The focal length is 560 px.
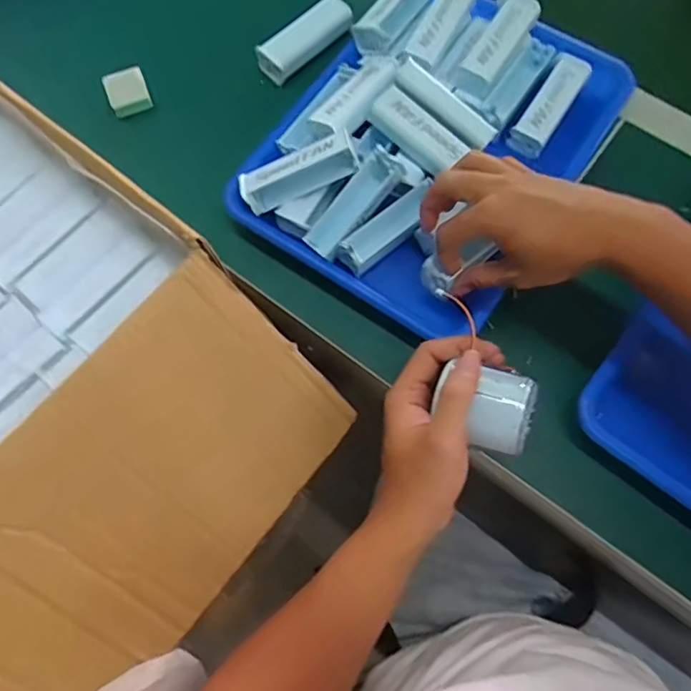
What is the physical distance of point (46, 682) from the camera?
343 millimetres

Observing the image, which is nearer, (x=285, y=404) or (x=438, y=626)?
(x=285, y=404)

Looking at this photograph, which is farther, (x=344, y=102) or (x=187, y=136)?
(x=187, y=136)

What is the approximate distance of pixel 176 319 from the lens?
37.4 cm

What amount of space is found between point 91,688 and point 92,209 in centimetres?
34.3

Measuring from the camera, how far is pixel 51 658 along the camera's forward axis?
0.346m

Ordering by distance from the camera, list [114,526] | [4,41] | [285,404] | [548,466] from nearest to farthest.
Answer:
[114,526], [285,404], [548,466], [4,41]

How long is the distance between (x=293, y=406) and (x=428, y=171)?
0.778 feet

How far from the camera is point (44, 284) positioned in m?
0.427

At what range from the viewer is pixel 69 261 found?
434 mm

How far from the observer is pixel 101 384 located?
35.9 centimetres

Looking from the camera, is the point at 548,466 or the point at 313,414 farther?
the point at 548,466

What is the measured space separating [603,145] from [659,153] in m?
0.056

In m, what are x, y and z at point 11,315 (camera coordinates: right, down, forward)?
(-0.250, -0.022, 0.418)

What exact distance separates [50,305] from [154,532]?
189 millimetres

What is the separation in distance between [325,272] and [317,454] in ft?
0.491

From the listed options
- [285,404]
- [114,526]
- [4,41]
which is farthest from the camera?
[4,41]

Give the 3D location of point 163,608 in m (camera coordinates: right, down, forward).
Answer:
(-0.121, 0.175, 0.372)

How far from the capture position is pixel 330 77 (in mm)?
527

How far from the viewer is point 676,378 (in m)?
0.435

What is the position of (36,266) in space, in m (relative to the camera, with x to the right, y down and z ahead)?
(-0.239, -0.061, 0.432)

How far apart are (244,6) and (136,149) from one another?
0.247m

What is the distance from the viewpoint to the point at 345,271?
18.75 inches
